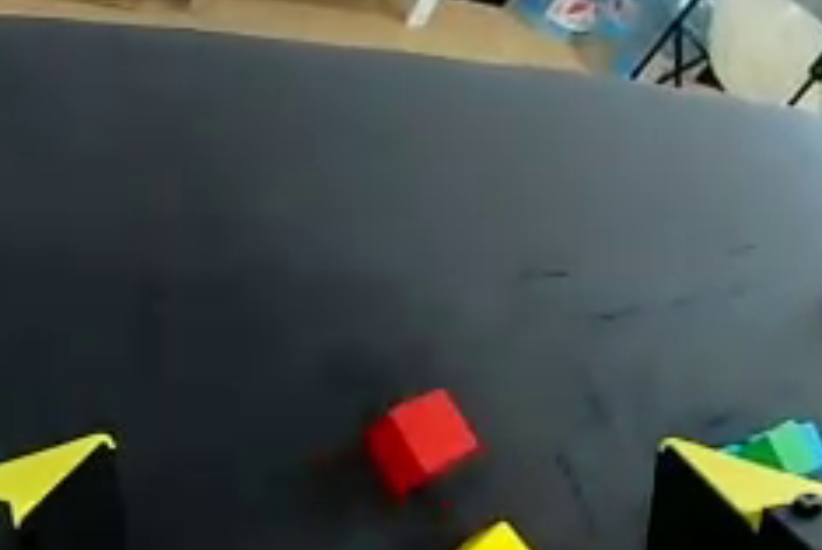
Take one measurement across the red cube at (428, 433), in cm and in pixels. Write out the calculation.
Physical size: about 4.2 cm
Edges: (374, 466), (461, 414)
Size in the image = sqrt((461 - 374)^2 + (466 - 414)^2) = 101 px
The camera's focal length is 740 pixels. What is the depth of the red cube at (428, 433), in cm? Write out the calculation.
Distance = focal length * physical size / size in the image = 740 * 4.2 / 101 = 30.8 cm
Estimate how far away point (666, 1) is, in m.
1.96
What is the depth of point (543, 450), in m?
0.33
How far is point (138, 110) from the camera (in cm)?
37.1
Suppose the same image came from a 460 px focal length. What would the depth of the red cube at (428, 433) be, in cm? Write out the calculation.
Distance = focal length * physical size / size in the image = 460 * 4.2 / 101 = 19.1 cm
